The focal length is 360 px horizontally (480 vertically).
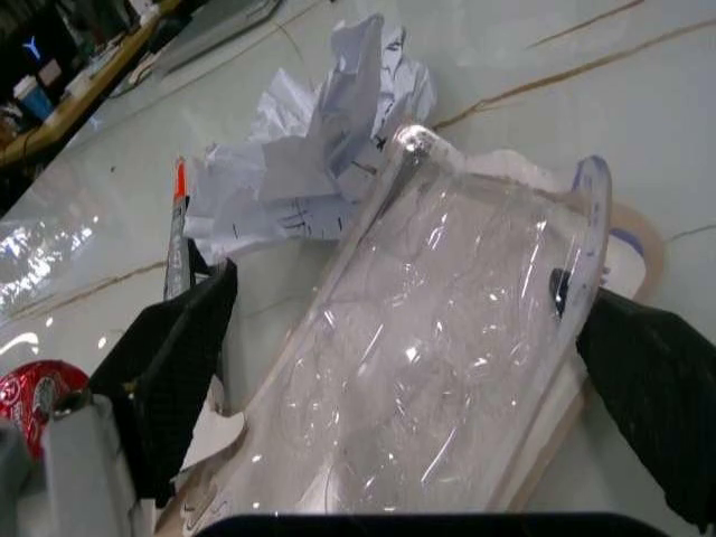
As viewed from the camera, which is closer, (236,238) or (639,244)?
(639,244)

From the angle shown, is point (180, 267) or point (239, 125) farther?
point (239, 125)

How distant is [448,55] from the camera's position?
22.2 cm

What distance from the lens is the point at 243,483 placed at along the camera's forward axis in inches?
5.45

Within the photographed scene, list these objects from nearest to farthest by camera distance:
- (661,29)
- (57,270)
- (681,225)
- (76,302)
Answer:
(681,225)
(661,29)
(76,302)
(57,270)

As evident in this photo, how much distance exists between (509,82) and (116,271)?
305 millimetres

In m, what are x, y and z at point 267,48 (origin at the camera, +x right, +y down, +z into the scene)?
(-0.098, -0.187, 0.409)

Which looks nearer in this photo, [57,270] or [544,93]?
[544,93]

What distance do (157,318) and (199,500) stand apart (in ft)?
0.265

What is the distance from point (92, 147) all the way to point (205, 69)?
0.917 feet

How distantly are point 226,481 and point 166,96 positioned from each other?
1.707 ft

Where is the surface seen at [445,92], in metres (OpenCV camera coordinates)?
(0.051, -0.075, 0.203)

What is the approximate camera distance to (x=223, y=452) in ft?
0.488

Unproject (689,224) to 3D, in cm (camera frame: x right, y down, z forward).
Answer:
(10.2, -1.0, 10.9)

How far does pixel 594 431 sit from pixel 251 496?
11.5 centimetres

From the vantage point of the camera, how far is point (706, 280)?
0.100 metres

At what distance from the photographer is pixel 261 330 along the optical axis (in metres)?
0.178

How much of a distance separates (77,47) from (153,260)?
192.5cm

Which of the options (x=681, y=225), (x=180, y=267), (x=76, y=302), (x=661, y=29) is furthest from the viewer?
(x=76, y=302)

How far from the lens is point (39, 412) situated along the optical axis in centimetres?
15.6

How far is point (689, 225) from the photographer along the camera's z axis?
0.357 ft

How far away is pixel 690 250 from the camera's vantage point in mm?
105

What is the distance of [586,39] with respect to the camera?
6.74 inches
